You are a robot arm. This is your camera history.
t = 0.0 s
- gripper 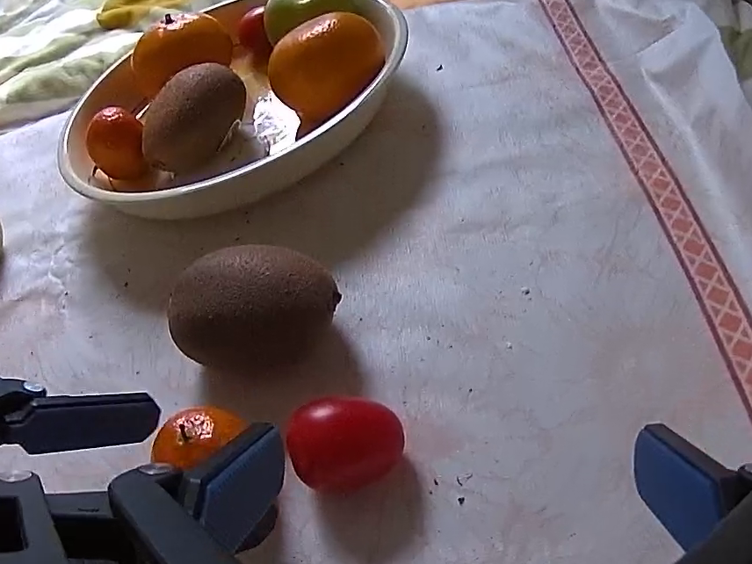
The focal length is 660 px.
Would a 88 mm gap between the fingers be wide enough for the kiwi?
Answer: Yes
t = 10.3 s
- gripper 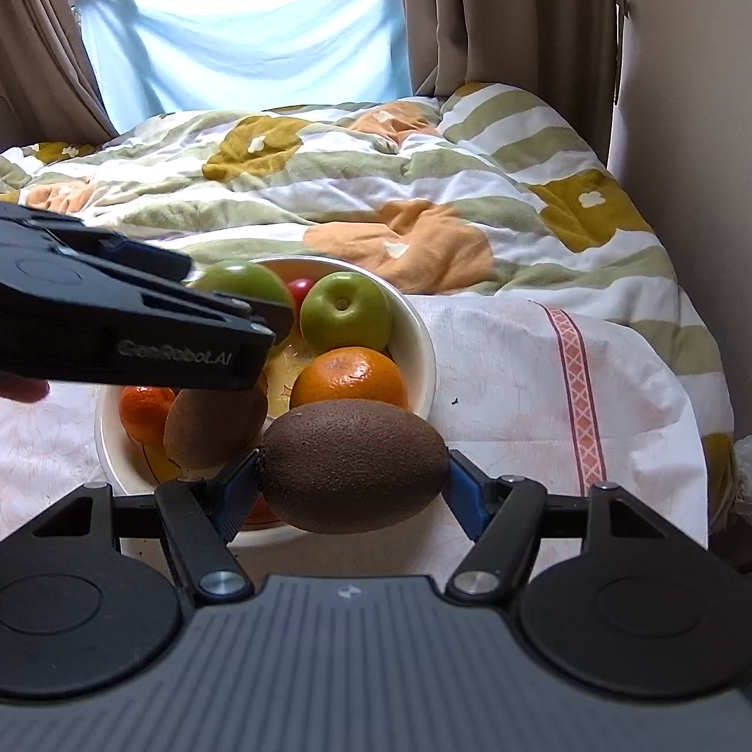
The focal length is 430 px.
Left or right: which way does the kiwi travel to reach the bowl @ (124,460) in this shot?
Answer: left
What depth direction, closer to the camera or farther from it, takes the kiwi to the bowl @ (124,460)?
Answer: farther
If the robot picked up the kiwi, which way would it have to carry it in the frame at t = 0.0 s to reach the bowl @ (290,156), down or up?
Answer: up
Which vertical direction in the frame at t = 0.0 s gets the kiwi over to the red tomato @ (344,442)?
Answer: down
